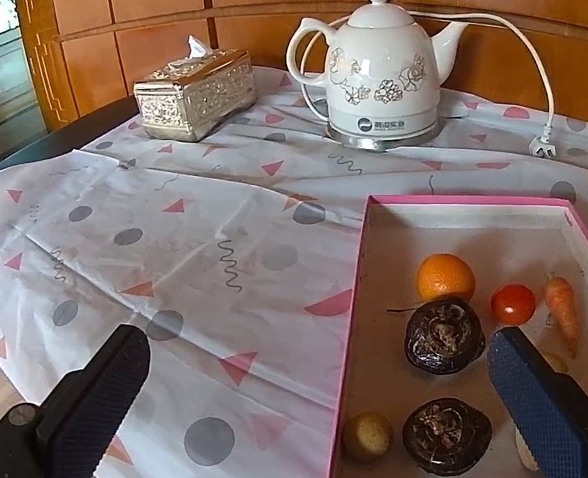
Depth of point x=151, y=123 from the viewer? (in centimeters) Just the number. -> 57.3
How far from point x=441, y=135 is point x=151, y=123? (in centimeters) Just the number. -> 41.9
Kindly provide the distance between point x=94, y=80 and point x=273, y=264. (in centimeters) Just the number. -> 106.0
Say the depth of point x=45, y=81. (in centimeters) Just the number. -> 196.5
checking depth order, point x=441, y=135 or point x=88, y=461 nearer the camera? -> point x=88, y=461
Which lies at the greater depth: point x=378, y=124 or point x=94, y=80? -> point x=94, y=80
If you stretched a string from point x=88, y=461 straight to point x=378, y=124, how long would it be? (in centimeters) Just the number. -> 44.8
